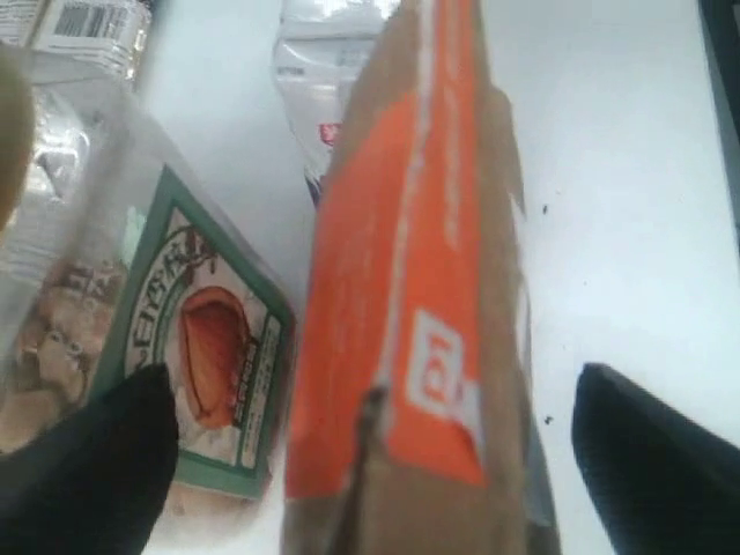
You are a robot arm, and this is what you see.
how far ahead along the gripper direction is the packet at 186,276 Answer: roughly 0.013 m
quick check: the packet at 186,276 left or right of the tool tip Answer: left
